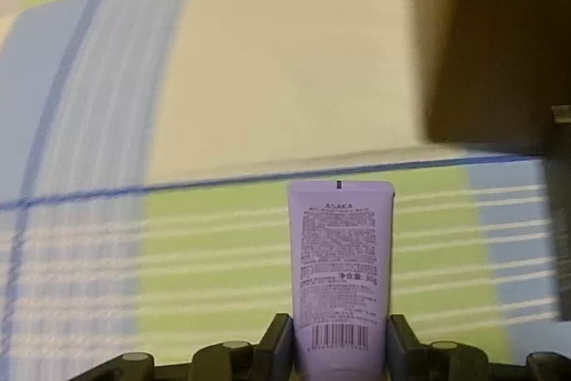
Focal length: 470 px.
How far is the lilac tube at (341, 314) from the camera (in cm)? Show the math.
Real size ≈ 2.7 cm
Opposite edges: (292, 314), (388, 314)
Size in the image = 388 − 292 = 96 px
Distance = focal length × real size / size in the image = 470 × 2.7 / 96 = 13.2 cm
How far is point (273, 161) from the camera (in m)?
0.208
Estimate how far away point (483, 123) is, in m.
0.190
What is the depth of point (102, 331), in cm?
17.3
